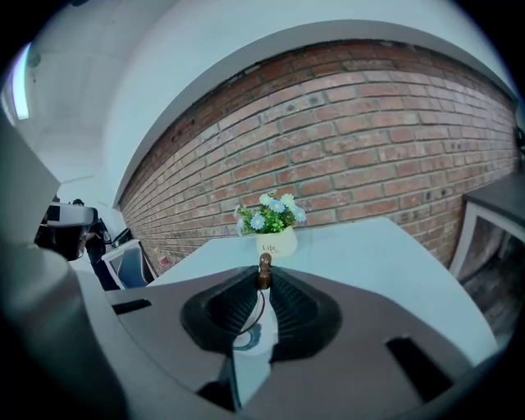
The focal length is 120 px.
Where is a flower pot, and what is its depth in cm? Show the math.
Position in the image: (275, 240)
Edges: (256, 248), (296, 239)
Apparent span = √((296 − 256)² + (248 − 239)²) = 41 px
Real span ≈ 11.9 cm
Depth = focal length × real span ÷ apparent span = 120 × 11.9 ÷ 41 = 34.8 cm
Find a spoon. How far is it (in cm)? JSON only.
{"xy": [264, 267], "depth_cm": 10.6}
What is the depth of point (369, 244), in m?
0.26
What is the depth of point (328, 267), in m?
0.25
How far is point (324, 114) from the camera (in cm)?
32.6
